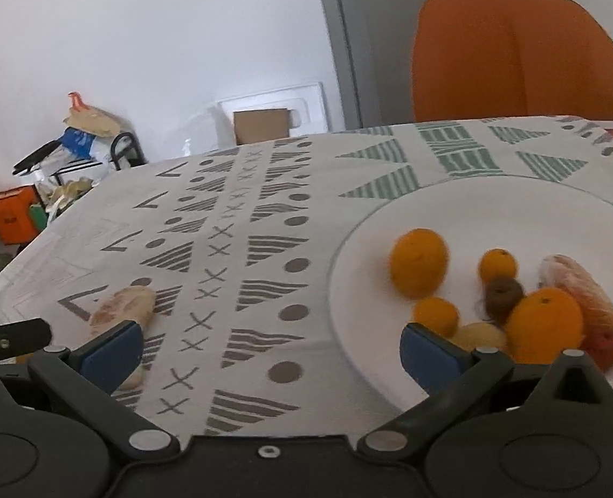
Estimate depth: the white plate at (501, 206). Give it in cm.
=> Maybe 25.4 cm.
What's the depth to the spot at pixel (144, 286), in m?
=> 0.279 m.
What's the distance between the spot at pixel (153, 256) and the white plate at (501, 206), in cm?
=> About 27.7 cm.
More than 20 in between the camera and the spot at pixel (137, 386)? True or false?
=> false
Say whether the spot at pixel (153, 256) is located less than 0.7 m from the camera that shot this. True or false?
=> true
